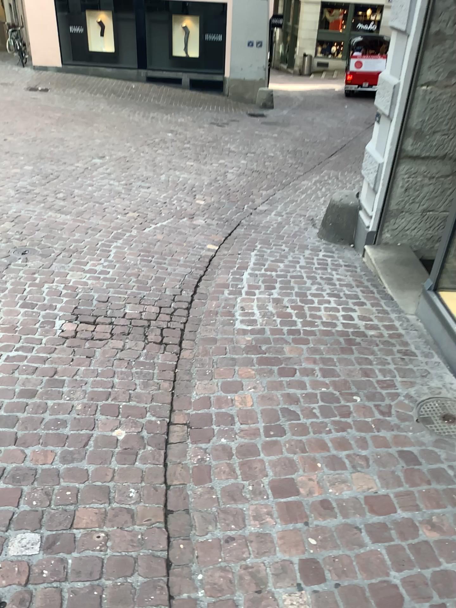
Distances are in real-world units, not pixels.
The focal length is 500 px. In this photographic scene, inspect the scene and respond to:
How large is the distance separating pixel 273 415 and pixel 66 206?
336 centimetres

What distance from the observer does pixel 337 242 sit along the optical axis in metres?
4.44

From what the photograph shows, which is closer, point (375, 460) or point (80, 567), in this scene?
point (80, 567)

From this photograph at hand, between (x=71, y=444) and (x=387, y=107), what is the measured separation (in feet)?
10.2

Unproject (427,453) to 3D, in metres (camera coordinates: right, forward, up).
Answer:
(0.81, 2.05, -0.64)

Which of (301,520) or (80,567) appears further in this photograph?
(301,520)

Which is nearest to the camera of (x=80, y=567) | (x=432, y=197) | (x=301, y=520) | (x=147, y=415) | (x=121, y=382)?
(x=80, y=567)

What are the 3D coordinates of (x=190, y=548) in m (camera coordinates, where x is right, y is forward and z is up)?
(-0.12, 1.64, -0.82)

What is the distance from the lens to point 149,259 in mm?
3906

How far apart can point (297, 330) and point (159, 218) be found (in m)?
2.29

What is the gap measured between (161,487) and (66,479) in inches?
13.7

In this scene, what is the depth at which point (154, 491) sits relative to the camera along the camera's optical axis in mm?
1844

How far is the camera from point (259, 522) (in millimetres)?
1731

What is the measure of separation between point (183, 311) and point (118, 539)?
5.49ft

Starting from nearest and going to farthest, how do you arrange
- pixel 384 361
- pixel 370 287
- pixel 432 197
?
1. pixel 384 361
2. pixel 370 287
3. pixel 432 197

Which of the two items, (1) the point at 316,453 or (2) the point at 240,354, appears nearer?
(1) the point at 316,453

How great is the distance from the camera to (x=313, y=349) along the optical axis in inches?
109

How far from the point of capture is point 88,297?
127 inches

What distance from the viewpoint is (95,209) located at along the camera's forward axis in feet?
15.7

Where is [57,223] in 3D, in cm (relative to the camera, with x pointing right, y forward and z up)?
(-148, 439, 65)

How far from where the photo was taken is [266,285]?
3.58 m

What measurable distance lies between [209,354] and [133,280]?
1.07 m

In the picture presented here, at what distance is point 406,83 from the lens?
11.4ft
